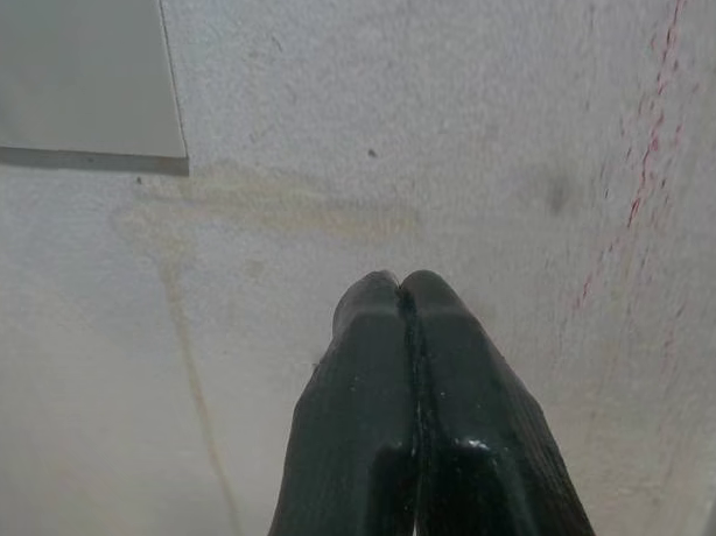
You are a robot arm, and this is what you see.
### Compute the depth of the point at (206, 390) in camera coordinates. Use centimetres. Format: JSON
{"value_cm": 32.3}

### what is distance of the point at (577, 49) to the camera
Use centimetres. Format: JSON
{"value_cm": 16.1}

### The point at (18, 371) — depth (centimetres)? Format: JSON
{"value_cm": 40.6}

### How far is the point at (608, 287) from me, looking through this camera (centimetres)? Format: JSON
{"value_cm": 19.5}

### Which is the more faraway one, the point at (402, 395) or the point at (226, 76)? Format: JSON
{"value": "point at (226, 76)"}

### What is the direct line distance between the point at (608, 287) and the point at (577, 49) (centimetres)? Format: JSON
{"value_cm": 9.4}

